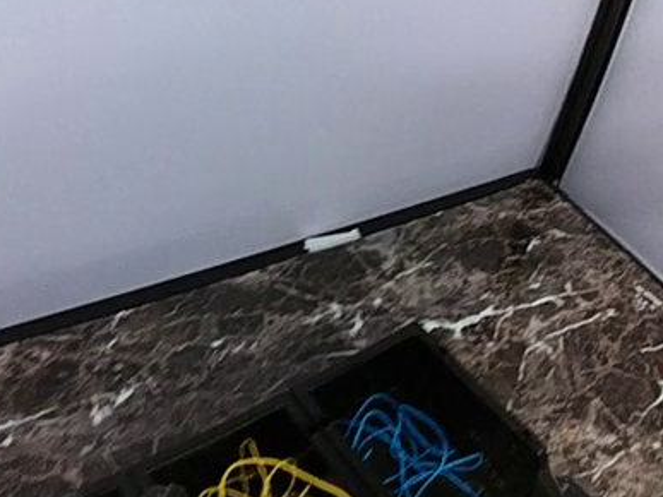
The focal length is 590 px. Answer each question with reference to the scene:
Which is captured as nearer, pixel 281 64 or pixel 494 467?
pixel 494 467

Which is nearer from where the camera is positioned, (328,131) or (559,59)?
(328,131)

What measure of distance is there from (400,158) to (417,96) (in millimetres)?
78

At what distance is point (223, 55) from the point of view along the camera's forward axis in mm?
446

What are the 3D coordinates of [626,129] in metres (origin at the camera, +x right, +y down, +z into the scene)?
(0.393, -0.154, 0.705)

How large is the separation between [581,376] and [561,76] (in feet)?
1.31

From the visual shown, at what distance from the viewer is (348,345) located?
526mm

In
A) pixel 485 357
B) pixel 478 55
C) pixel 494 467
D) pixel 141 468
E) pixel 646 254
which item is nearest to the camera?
pixel 141 468

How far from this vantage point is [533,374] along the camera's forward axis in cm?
52.3

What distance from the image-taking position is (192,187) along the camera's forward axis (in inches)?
20.31

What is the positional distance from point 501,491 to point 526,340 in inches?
6.85

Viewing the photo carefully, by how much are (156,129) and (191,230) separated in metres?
0.12

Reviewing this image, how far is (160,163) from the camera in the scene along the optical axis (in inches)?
18.93

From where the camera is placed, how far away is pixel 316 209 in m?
0.62

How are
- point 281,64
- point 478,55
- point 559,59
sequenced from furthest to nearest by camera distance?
point 559,59
point 478,55
point 281,64

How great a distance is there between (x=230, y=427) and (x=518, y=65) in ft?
1.69

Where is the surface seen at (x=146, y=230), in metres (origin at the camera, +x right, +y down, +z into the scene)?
(-0.168, -0.015, 0.518)

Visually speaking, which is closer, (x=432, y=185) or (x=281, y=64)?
(x=281, y=64)

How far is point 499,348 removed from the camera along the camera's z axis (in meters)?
0.54

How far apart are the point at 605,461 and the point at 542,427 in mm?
67

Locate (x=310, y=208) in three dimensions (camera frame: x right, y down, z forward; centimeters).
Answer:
(-2.2, -4.2, 61.7)

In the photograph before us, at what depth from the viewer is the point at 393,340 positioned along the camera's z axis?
1.424 ft

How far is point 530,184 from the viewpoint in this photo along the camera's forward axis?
0.75 m
